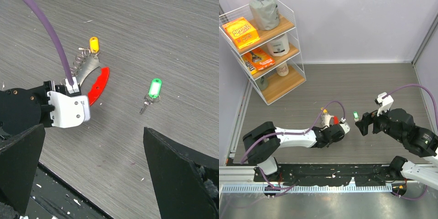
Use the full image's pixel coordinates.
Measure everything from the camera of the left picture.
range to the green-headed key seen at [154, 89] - 16.1 inches.
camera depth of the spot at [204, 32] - 17.1 inches.
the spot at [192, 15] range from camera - 17.6 inches.
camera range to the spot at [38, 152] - 5.3 inches.
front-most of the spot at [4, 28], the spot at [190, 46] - The spot at [190, 46].
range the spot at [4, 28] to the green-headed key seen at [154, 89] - 18.7 inches.
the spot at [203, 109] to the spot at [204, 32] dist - 7.4 inches.
